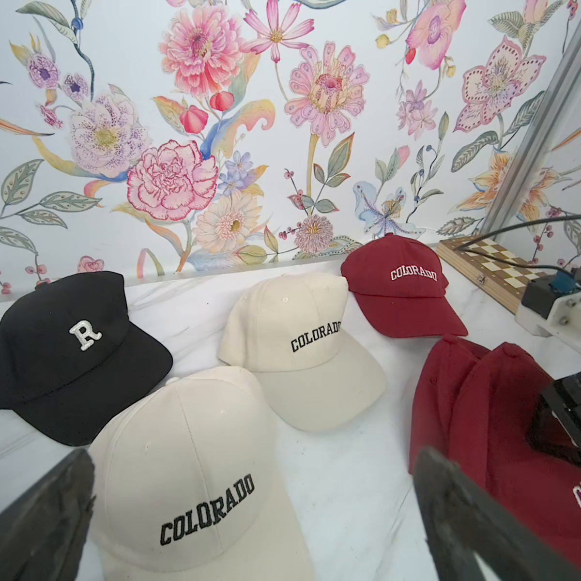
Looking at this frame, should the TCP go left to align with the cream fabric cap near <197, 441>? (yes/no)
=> Yes.
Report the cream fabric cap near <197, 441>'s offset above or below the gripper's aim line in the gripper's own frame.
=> 0.139 m down.
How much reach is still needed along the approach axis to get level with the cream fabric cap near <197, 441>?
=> 0.119 m.
